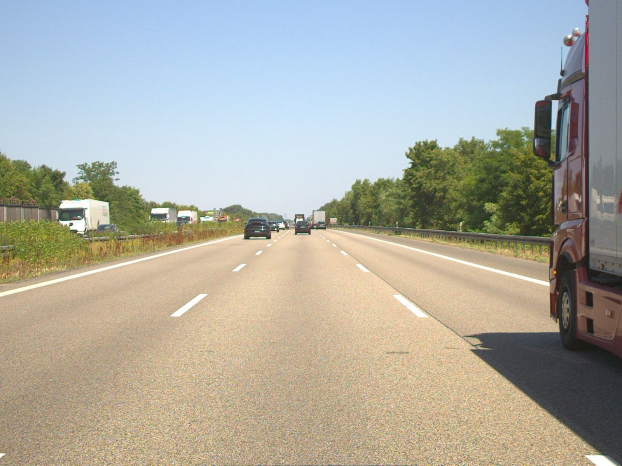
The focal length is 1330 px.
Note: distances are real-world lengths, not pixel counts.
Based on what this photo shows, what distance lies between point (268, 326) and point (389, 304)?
4.69m

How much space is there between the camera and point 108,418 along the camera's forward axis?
9719 mm

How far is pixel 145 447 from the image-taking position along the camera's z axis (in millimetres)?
8532

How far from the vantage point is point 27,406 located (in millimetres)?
10296

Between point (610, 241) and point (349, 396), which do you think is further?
point (610, 241)

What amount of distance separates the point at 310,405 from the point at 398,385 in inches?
59.2

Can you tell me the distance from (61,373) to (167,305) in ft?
30.0

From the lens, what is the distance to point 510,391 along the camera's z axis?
1134cm

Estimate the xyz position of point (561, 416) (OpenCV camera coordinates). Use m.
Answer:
(1.88, 1.37, 10.00)

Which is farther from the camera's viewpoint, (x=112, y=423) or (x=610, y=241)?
(x=610, y=241)

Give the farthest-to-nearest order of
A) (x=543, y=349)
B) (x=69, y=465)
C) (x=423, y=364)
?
(x=543, y=349), (x=423, y=364), (x=69, y=465)

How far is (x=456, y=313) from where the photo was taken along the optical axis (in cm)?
2022

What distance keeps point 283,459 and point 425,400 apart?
298 centimetres

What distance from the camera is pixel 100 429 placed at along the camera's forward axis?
930 cm

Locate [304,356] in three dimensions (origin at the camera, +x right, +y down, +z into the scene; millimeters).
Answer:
(-63, 1292, 14039)

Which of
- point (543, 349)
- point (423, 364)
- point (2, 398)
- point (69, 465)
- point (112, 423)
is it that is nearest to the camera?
point (69, 465)

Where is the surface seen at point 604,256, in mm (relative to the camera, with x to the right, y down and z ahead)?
(3025, 242, 13723)

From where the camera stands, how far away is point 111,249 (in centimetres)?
4596

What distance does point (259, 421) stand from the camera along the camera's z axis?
31.4 ft

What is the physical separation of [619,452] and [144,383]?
4.71 m

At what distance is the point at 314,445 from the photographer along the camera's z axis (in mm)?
8628

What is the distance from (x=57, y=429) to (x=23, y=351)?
5.38m

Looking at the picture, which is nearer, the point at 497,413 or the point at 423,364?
the point at 497,413
